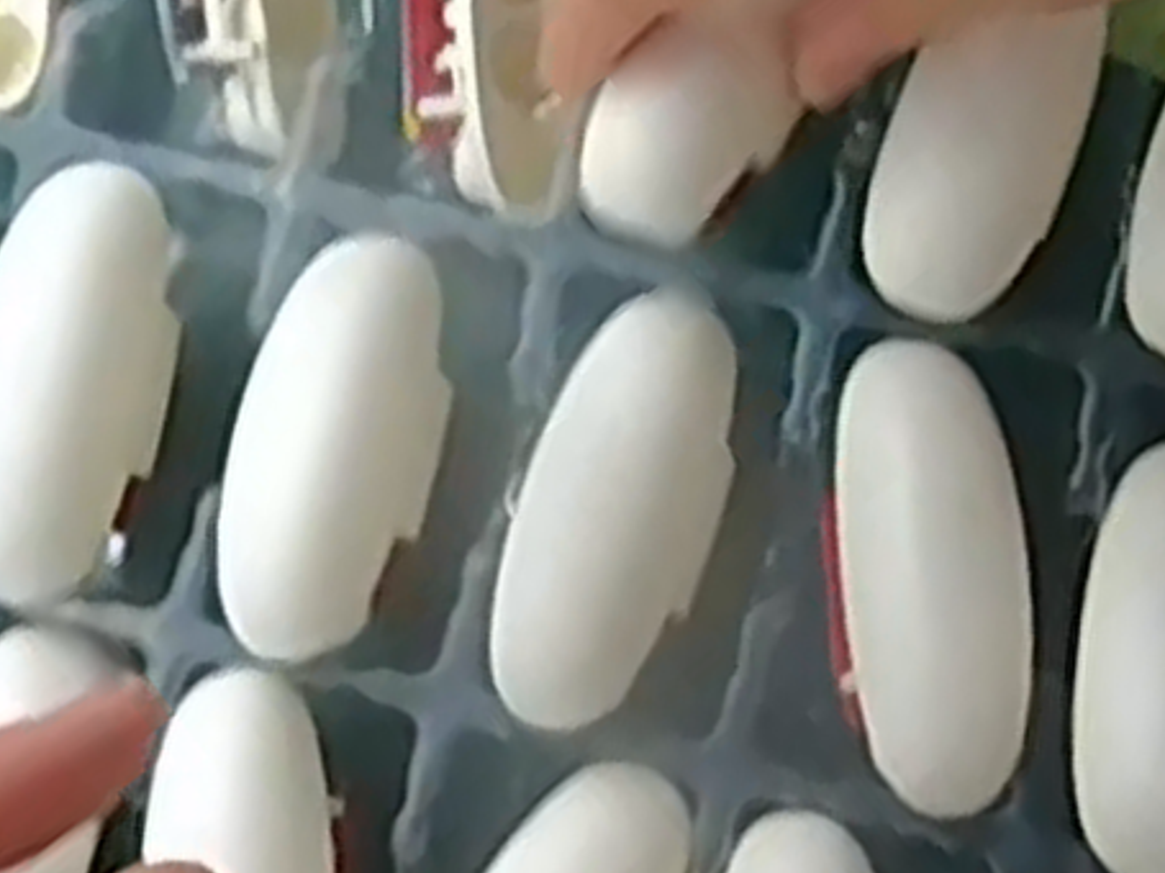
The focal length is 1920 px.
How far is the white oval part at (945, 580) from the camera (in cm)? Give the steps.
Opposite edges: (915, 338), (948, 820)
Real span ≈ 7.2 cm
Apparent span = √((948 − 915)² + (820 − 338)²) = 483 px
Depth = focal length × real span ÷ apparent span = 1920 × 7.2 ÷ 483 = 28.6 cm
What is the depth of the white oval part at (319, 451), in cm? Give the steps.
Opposite edges: (391, 235), (278, 661)
Real span ≈ 6.8 cm
Apparent span = √((391 − 278)² + (661 − 235)²) = 441 px
Depth = focal length × real span ÷ apparent span = 1920 × 6.8 ÷ 441 = 29.6 cm
